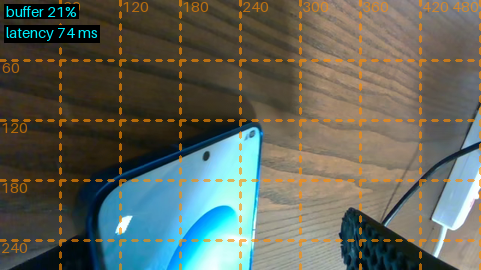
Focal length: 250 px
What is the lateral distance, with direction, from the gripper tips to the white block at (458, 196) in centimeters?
Right by 27.9 cm
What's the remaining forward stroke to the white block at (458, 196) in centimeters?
Approximately 17.5 cm
